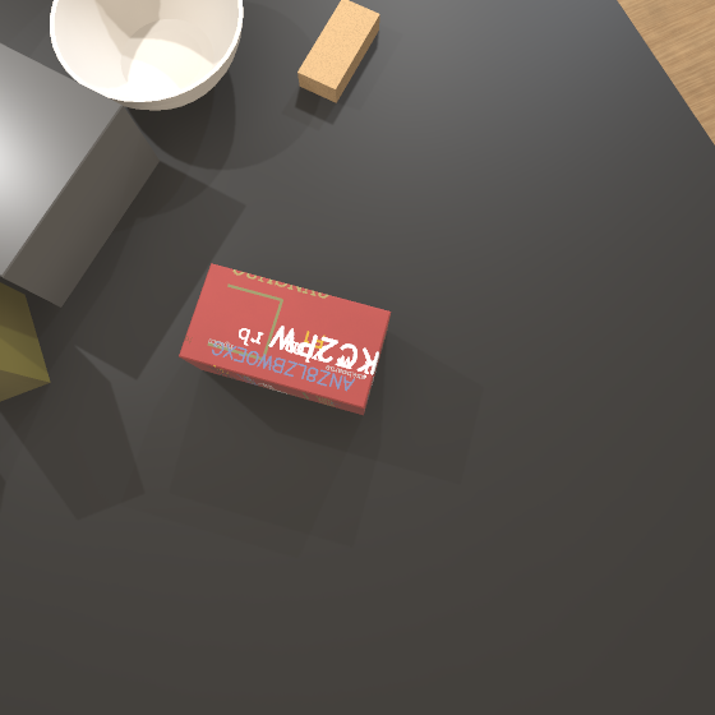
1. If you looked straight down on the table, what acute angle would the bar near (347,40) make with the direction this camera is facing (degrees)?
~29°.
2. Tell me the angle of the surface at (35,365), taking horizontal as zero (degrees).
~90°.
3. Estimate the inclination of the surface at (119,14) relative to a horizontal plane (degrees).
~46°.
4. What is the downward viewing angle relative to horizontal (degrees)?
~79°.
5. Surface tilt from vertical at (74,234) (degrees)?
~0°.
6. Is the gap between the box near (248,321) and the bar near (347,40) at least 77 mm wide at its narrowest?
Yes.
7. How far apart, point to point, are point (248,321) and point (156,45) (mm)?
~241 mm.
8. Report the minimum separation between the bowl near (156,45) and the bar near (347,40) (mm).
~43 mm.
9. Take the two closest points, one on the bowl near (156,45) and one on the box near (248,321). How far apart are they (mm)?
~117 mm.
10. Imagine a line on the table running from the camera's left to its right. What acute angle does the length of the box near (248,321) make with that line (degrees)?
~16°.
